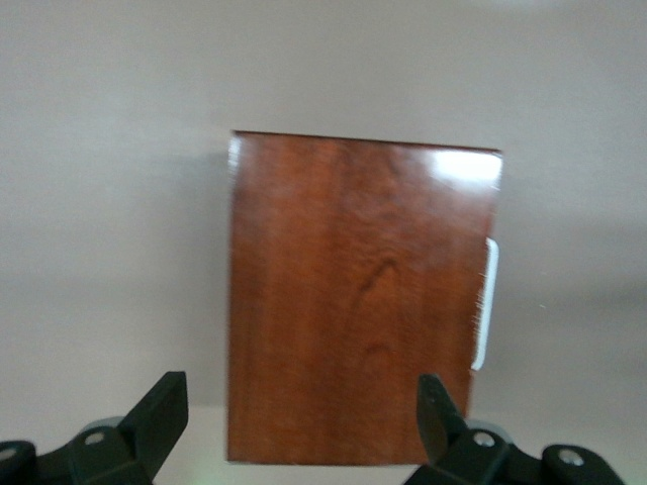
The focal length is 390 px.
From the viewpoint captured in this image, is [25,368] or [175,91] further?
[25,368]

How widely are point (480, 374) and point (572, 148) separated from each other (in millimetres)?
387

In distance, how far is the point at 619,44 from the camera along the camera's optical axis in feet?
1.887

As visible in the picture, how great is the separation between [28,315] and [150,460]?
616mm

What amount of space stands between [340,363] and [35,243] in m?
0.493

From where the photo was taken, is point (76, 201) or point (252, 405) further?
point (76, 201)

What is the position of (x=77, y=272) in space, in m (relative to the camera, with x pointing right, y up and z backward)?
(-0.375, -0.038, -0.584)

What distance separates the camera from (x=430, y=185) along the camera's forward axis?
37.7cm

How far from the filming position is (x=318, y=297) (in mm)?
388

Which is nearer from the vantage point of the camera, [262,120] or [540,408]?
[262,120]

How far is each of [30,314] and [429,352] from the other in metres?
0.587

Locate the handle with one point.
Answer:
[486,303]

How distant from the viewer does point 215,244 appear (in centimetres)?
58.9

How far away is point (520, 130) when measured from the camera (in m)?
0.587

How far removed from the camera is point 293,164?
36.9 cm

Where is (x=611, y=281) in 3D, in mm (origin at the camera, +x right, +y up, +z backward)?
(464, -56, -633)

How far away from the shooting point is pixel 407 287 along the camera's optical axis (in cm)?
39.1

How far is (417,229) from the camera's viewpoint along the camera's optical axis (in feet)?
1.257
